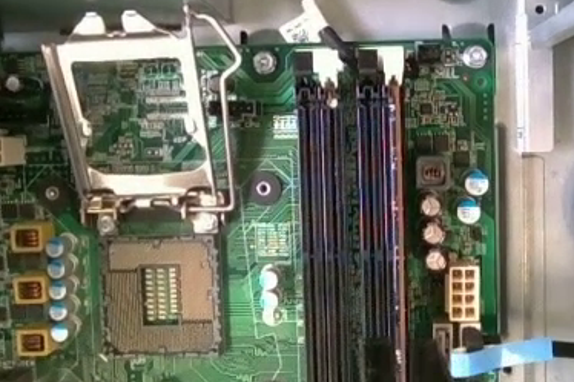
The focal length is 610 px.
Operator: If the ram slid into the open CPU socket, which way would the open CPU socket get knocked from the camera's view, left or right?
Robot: left
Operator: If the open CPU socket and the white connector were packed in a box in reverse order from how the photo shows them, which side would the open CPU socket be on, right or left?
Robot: right
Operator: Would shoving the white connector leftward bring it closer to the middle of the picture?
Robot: yes
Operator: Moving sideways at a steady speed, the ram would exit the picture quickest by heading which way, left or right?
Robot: right
